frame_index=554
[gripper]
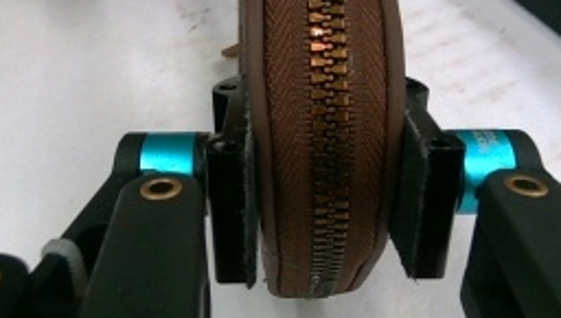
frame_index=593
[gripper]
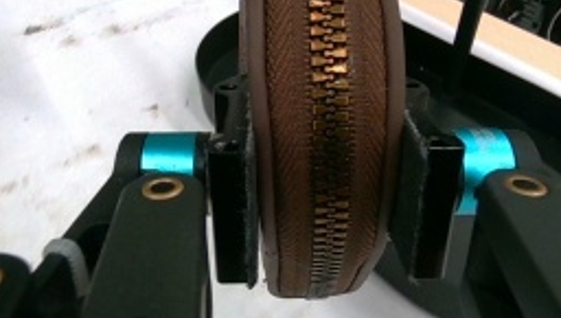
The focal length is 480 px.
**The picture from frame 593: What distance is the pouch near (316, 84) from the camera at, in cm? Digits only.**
8.7

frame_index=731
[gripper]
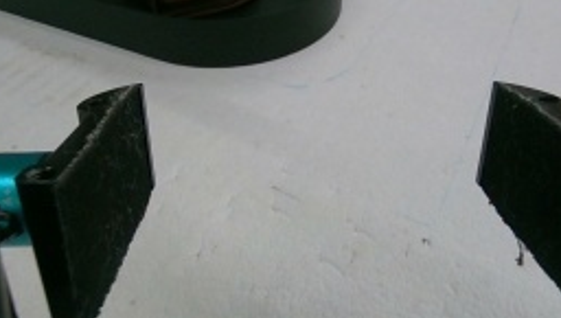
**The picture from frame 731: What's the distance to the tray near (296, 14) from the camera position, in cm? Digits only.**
25.6

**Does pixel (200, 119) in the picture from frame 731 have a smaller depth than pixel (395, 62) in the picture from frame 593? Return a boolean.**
false

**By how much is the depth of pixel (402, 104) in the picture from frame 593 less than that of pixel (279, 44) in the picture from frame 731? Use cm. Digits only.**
17.1

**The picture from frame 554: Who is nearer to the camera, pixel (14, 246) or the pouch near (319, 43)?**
pouch near (319, 43)

